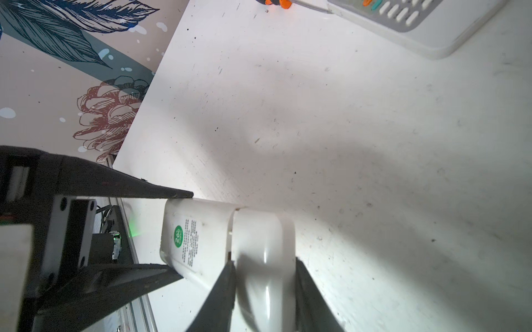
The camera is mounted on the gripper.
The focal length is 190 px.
the round green sticker forward offset from the gripper tips along the approach axis = 4.3 cm
the round green sticker side-to-side offset from the jaws = left 6.4 cm
